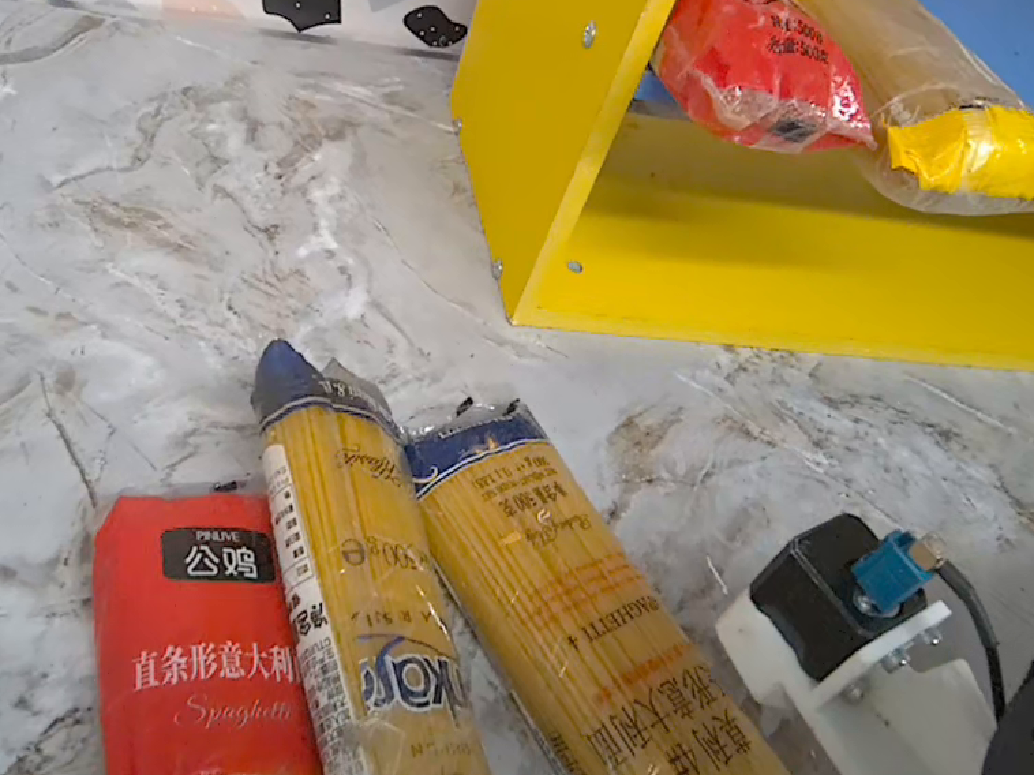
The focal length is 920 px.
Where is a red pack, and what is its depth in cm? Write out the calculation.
Location: (749, 64)
Opposite edges: (706, 127), (813, 20)
Apparent size = sqrt((813 - 706)^2 + (127 - 20)^2) = 151 px
Real size: about 5.8 cm
Distance from the camera = focal length * real size / apparent size = 920 * 5.8 / 151 = 35.3 cm
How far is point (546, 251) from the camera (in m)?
0.458
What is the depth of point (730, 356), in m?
0.517
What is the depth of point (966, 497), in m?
0.492
